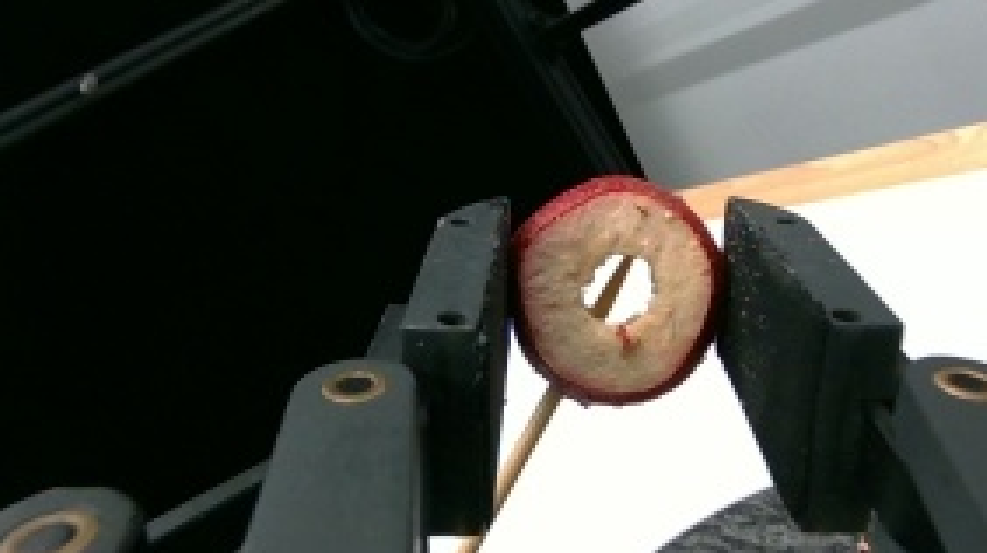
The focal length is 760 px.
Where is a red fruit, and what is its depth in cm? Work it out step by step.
Position in the image: (614, 365)
Opposite edges: (619, 176), (619, 404)
Size in the image = 404 - 176 = 228 px
True size ≈ 3.2 cm
Distance = focal length · true size / size in the image = 760 · 3.2 / 228 = 10.7 cm
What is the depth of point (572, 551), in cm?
29.3
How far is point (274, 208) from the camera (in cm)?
127.1
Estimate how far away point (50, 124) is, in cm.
102.3
